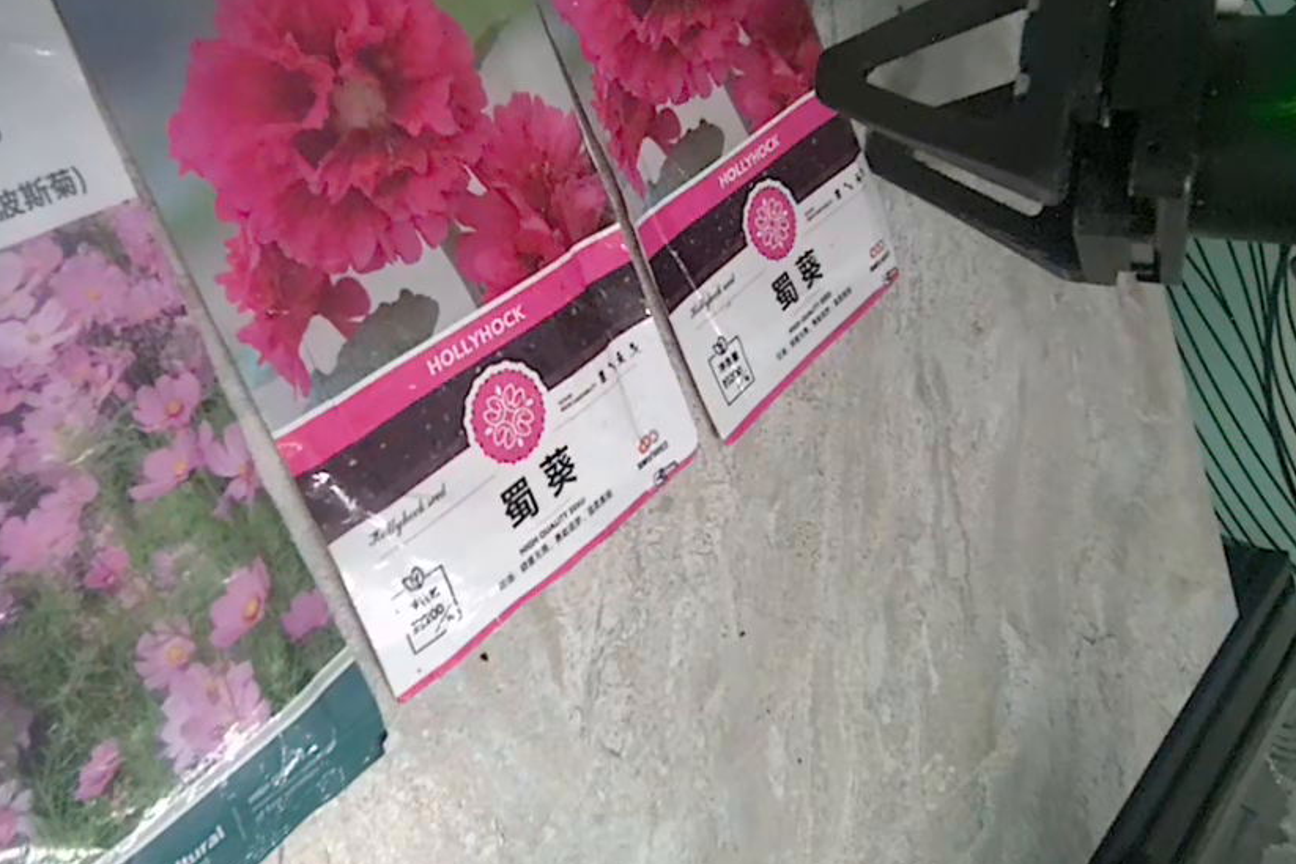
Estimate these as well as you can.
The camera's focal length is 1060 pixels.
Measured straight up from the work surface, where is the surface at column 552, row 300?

0.0 in.

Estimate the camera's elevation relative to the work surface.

9.1 in.

